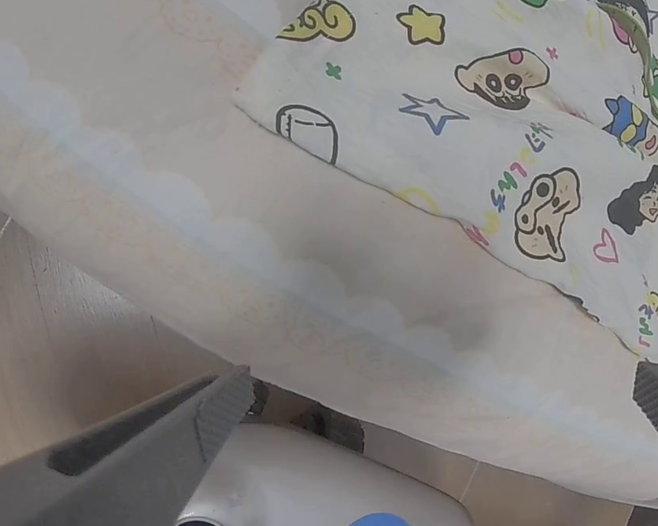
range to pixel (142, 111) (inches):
5
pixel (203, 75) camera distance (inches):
6
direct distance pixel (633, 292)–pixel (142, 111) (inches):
10
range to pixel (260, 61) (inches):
6
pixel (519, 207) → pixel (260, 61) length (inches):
5
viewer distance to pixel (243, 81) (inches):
6
